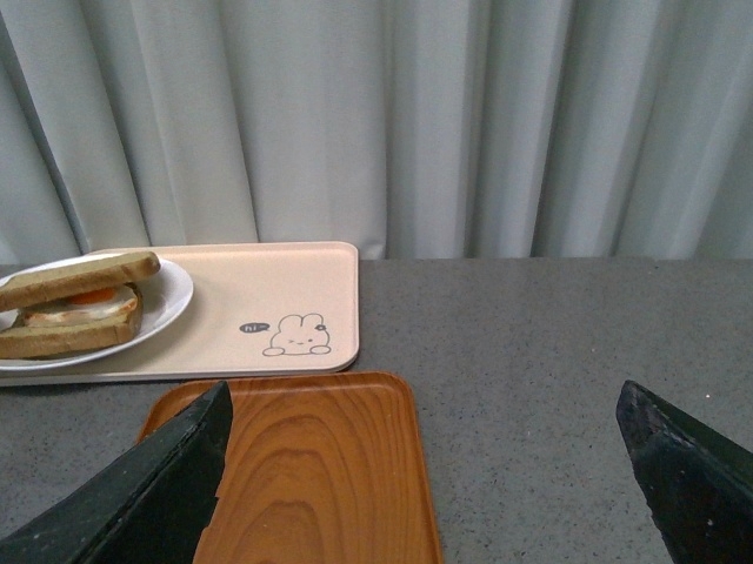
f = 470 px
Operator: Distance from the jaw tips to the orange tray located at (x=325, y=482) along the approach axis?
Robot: 0.149 m from the fingertips.
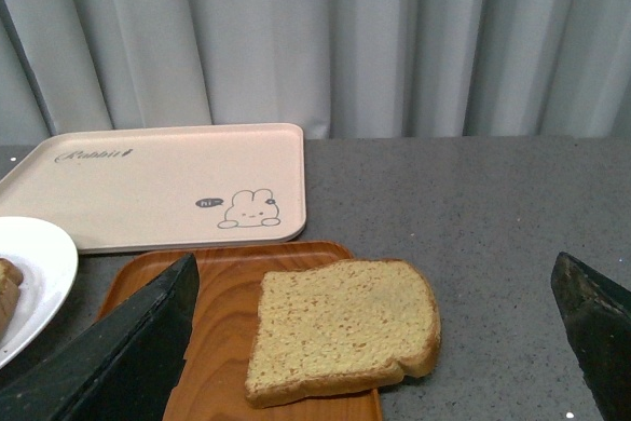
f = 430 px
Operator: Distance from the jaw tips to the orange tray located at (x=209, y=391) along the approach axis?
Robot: 0.111 m from the fingertips.
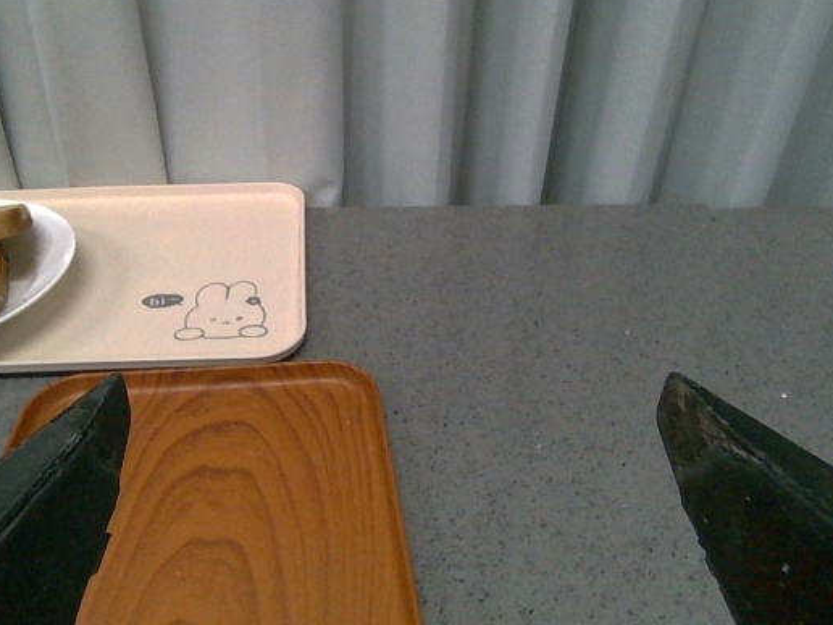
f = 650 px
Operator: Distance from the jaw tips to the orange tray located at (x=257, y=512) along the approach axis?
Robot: 0.150 m from the fingertips.
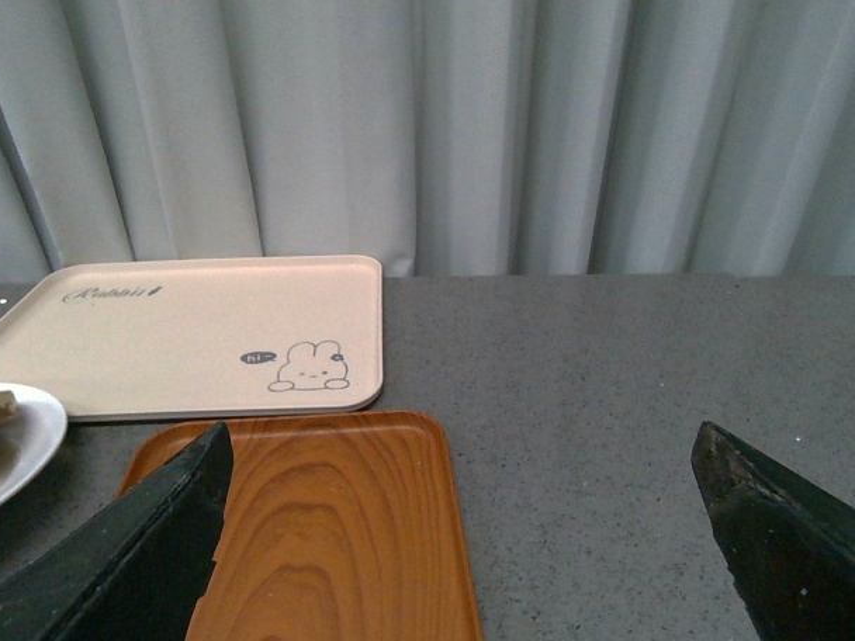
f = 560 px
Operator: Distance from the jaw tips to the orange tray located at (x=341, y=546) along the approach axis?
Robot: 0.147 m from the fingertips.
